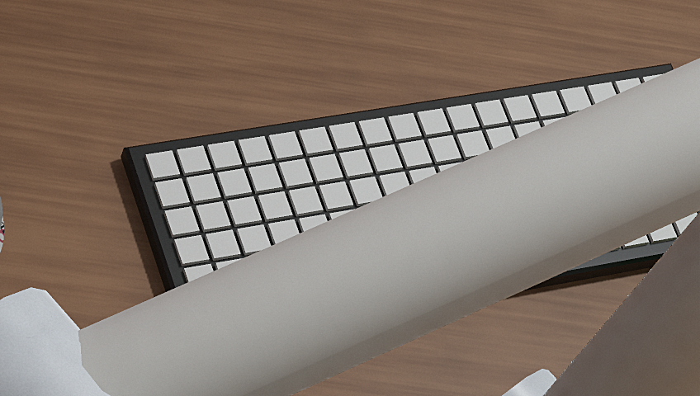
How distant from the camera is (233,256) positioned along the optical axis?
1622 millimetres

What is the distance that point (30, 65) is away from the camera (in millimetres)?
1673

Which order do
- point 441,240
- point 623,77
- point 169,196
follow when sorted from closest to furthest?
point 441,240 < point 169,196 < point 623,77

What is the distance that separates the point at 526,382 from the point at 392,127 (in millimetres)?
326

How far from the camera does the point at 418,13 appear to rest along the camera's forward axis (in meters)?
1.764

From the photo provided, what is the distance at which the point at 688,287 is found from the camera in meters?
1.302

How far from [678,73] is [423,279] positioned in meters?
0.144

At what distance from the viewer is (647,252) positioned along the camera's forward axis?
5.565 feet

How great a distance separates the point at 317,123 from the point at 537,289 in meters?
0.162

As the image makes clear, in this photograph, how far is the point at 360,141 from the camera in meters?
1.682

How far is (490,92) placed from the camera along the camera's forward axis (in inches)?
68.05

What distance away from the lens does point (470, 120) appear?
5.611ft

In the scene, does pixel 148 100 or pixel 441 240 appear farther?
pixel 148 100

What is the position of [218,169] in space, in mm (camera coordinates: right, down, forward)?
(-76, -16, 1650)

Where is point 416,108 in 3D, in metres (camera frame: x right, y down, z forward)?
(0.040, -0.053, 1.709)

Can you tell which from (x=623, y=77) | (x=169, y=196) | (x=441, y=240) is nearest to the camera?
(x=441, y=240)

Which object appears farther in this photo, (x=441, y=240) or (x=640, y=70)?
(x=640, y=70)

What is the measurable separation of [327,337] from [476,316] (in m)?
0.539

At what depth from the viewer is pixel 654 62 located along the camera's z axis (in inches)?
70.47

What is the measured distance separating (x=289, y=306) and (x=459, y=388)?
0.522 metres

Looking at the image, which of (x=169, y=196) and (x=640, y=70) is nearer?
(x=169, y=196)

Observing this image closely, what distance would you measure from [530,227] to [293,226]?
0.506 meters

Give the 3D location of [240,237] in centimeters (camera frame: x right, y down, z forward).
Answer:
(-6.2, 2.2, 162.8)
